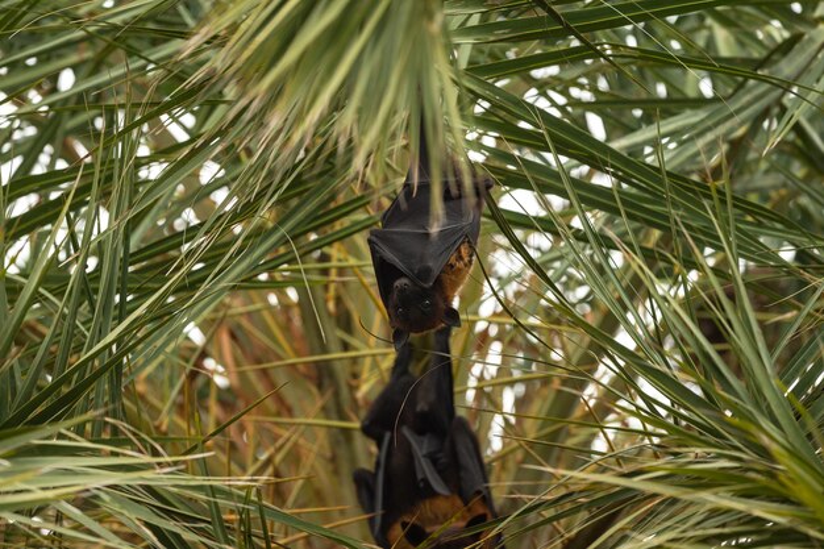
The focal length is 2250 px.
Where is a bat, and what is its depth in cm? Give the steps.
Pixel: (427, 252)
Edges: (398, 346), (448, 170)
Apparent size = sqrt((448 - 398)^2 + (346 - 170)^2) = 183 px
Real size ≈ 22.0 cm
Depth = focal length * real size / apparent size = 2250 * 22.0 / 183 = 270.5 cm
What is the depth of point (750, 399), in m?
2.413
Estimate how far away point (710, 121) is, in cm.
327.6
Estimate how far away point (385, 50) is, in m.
2.101
